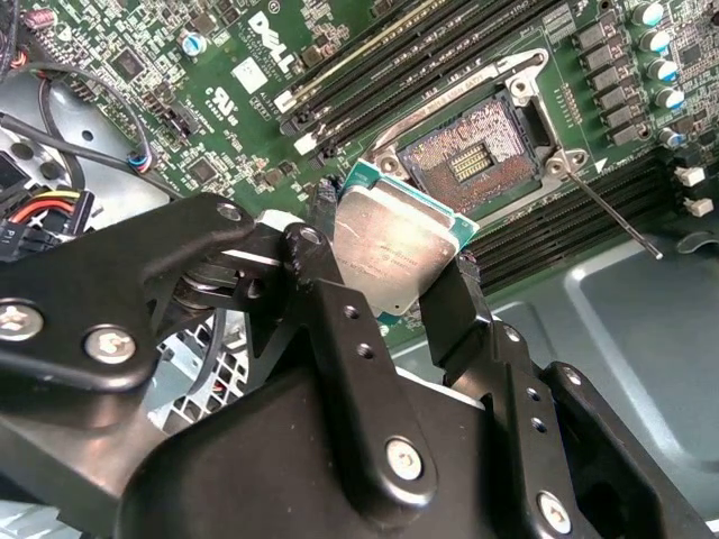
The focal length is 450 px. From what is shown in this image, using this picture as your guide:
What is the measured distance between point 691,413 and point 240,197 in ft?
0.752

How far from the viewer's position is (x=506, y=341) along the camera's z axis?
0.118 meters

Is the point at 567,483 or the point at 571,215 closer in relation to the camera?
the point at 567,483

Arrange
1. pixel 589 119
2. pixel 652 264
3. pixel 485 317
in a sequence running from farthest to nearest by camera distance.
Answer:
pixel 652 264 > pixel 589 119 > pixel 485 317

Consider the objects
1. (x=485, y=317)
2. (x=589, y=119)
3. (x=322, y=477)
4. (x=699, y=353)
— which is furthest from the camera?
(x=589, y=119)

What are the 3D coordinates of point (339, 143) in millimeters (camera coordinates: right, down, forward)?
(-9, -62, 221)

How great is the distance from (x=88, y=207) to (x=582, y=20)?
0.244 metres

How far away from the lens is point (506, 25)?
0.629 feet

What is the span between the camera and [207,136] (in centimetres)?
22.5

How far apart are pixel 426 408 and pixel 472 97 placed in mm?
169

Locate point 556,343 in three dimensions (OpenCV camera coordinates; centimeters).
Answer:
(10.4, 4.0, 23.2)

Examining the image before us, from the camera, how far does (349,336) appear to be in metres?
0.083

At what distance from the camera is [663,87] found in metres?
0.205

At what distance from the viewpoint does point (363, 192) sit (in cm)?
13.8

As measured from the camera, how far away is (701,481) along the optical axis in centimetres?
15.3

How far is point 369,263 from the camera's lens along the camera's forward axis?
14.9 cm

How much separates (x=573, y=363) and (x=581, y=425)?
0.129 meters

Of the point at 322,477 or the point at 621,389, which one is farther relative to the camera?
the point at 621,389

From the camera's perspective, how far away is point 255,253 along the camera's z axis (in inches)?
4.39

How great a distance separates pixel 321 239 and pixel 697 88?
8.01 inches

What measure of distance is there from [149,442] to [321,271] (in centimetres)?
5.4

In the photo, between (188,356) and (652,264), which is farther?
(652,264)

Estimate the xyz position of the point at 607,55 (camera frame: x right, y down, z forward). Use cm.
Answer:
(11.0, -9.4, 19.5)
